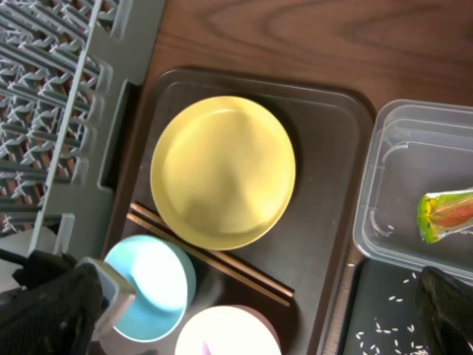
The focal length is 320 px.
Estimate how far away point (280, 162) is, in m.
0.382
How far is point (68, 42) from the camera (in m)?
0.485
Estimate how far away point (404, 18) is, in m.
0.369
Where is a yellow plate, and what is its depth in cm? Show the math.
Pixel: (223, 172)
Endpoints: (223, 97), (223, 248)
Apparent size = 248 - 97 = 151 px
Real size: about 18.5 cm
Distance = focal length * real size / apparent size = 320 * 18.5 / 151 = 39.2 cm
